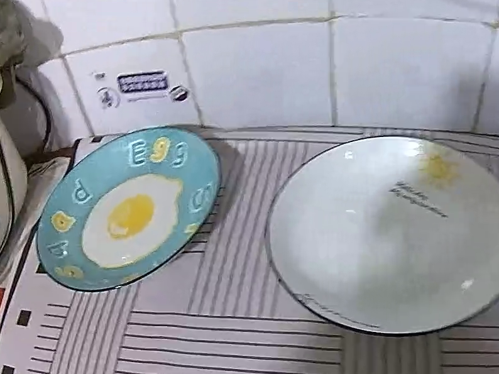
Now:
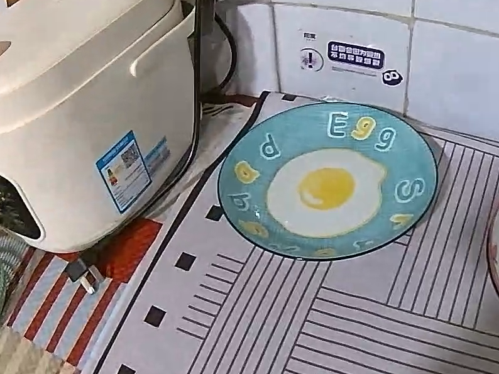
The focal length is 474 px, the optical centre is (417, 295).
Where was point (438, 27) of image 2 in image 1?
[204, 33]
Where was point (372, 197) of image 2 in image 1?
[169, 214]
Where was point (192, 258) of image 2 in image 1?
[29, 313]
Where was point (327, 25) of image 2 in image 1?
[111, 62]
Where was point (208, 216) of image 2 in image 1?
[38, 271]
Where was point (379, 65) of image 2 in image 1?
[164, 85]
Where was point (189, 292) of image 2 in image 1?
[30, 345]
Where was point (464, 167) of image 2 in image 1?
[257, 161]
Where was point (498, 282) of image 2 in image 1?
[277, 270]
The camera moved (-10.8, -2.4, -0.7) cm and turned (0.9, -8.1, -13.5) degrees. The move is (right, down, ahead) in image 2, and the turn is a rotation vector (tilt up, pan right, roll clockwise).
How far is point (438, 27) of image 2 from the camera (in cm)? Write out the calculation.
Match in image 1: (204, 33)
Lens distortion: too large to triangulate
Estimated depth ≈ 40.0 cm
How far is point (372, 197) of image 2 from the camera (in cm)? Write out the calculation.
Match in image 1: (169, 214)
Lens distortion: too large to triangulate
Estimated depth ≈ 42.6 cm
